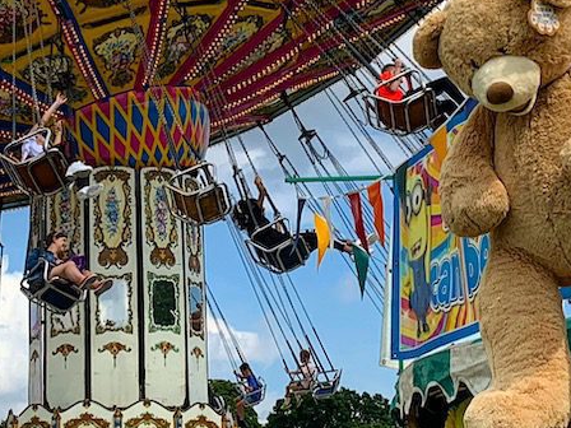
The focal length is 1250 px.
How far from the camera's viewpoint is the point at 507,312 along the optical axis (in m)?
5.11

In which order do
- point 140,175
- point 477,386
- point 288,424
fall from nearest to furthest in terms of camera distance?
point 477,386
point 140,175
point 288,424

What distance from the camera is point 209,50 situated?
15.7 m

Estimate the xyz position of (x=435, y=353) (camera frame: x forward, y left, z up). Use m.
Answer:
(6.85, -0.79, -0.73)

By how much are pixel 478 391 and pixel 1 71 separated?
10.1 meters

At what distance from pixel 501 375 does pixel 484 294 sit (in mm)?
366

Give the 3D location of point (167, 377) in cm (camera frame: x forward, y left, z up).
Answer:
(1452, 136, -188)

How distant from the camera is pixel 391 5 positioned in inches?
668

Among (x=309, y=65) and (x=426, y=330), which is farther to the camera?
(x=309, y=65)

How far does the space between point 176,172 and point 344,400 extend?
38.0 metres

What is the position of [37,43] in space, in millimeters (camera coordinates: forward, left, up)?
(14596, 2937, 2014)

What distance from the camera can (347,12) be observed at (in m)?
16.2

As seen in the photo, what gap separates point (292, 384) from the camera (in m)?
16.2

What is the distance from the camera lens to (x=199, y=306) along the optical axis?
50.0 ft

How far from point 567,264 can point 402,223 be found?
9.01 ft

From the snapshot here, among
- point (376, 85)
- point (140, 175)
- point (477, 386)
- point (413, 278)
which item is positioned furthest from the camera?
point (140, 175)

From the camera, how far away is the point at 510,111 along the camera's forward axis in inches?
200

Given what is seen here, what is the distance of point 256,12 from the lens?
15679 mm

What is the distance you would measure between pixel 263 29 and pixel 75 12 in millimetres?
2918

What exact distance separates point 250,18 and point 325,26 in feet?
3.21

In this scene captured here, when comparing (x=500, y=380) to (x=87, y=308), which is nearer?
(x=500, y=380)

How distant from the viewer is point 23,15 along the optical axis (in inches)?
553

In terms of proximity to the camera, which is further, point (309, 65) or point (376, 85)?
point (309, 65)
